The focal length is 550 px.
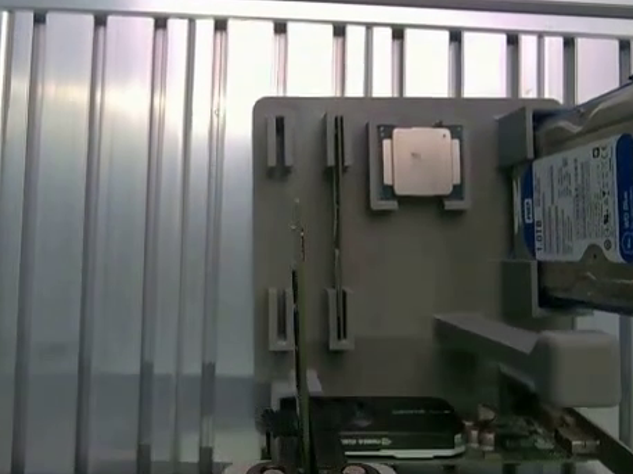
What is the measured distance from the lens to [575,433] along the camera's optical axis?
0.30m

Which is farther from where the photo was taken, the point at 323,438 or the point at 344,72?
the point at 344,72

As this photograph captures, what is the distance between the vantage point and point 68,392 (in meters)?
0.34

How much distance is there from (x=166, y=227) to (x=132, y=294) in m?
0.05

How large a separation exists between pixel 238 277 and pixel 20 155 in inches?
6.40

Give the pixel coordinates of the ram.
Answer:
[301, 345]

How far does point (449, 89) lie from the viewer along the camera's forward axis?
0.37 meters

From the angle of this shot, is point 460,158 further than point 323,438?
Yes

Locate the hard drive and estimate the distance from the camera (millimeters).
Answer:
(611, 221), 266 millimeters

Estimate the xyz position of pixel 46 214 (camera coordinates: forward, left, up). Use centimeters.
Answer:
(33.8, 17.4, 1.5)

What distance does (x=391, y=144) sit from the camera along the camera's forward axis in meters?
0.35

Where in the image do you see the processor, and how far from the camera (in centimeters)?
(417, 160), 34.6 centimeters

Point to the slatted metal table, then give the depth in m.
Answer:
(42, 234), 0.338 m

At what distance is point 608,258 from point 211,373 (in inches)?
9.18

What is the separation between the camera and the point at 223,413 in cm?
34.5

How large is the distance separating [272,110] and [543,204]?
17.4 centimetres

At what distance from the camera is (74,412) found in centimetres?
33.6

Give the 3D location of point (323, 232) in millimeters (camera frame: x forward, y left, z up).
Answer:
(350, -4, 3)

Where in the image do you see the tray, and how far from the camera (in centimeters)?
(414, 288), 35.6 centimeters

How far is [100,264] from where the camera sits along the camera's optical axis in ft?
1.12

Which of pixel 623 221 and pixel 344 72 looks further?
pixel 344 72

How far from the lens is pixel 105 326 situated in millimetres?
341
